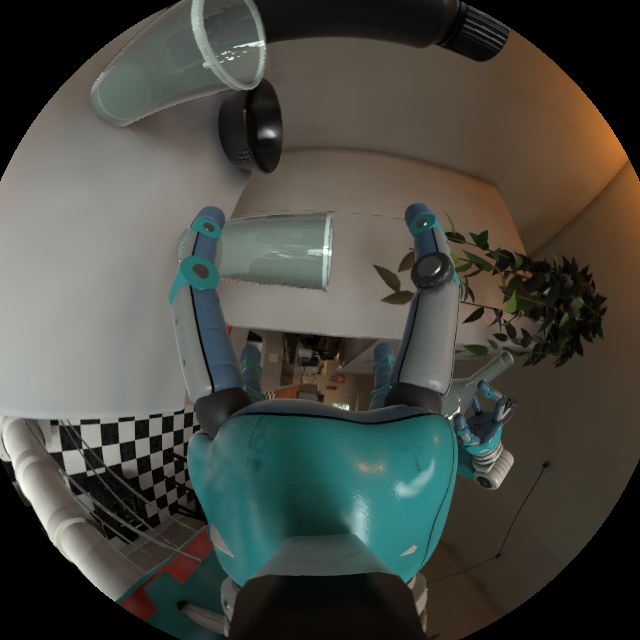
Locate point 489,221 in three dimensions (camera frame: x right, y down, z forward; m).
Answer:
(0.551, -0.320, 0.472)

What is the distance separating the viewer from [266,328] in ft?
1.361

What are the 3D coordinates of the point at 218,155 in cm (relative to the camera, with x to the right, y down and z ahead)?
(-11.7, -18.9, 16.9)

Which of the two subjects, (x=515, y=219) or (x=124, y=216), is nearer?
(x=124, y=216)

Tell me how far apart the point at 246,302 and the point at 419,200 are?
0.543m

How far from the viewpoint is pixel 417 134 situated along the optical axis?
45.2cm

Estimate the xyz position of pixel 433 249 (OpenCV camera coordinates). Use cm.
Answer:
(3.9, -2.4, 6.2)

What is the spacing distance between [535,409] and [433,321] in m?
1.472

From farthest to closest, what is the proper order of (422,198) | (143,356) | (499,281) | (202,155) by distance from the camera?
1. (422,198)
2. (499,281)
3. (202,155)
4. (143,356)

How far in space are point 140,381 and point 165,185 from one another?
15.9 centimetres

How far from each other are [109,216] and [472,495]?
84.45 inches

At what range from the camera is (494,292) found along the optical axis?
40.7 centimetres

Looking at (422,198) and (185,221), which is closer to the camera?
(185,221)

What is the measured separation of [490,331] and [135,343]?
60.3cm

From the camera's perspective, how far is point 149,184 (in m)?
0.097

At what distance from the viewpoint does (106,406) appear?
0.261ft

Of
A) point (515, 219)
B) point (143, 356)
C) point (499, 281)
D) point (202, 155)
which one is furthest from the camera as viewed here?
point (515, 219)

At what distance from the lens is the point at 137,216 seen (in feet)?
0.319

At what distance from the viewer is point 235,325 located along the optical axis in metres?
0.421

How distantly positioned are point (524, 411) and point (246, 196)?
1.760 metres

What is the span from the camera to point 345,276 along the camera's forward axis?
43.2 cm

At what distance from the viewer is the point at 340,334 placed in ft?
1.312
